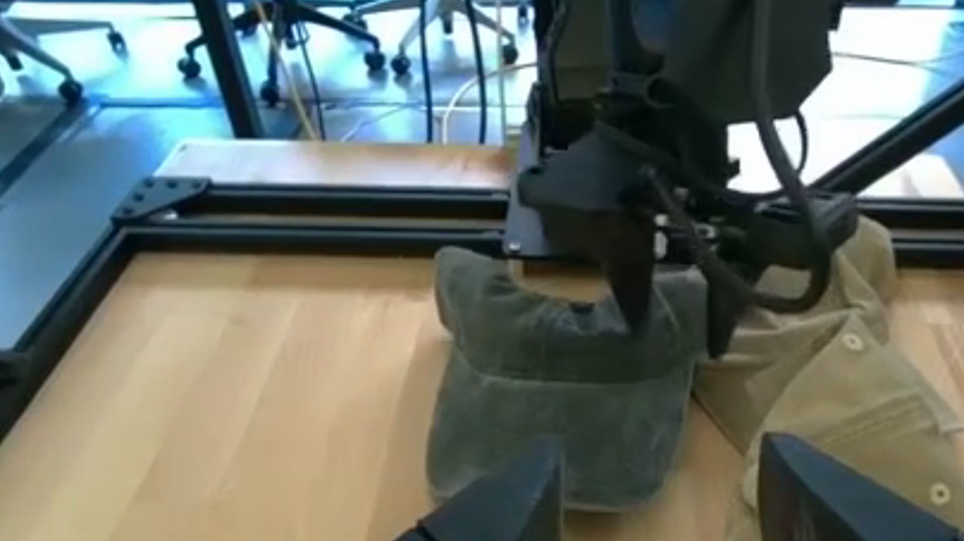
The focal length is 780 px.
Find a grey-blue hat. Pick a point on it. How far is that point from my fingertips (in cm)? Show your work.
Where the fingertips would meet: at (665, 473), depth: about 11.0 cm
Grey-blue hat: at (559, 389), depth: about 45.1 cm
Forward = object depth - fingertip depth = 45.1 - 11.0 = 34.1 cm
Right of the fingertips: about -3.0 cm
Down from the fingertips: about 1.0 cm
Straight-line distance = sqrt(forward^2 + right^2 + down^2) = sqrt(34.1^2 + (-3.0)^2 + 1.0^2) = 34.2 cm
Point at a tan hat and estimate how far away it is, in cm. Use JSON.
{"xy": [855, 382], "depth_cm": 31.1}
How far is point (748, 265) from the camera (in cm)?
36.9
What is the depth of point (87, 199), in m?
2.173
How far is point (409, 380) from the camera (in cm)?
52.5
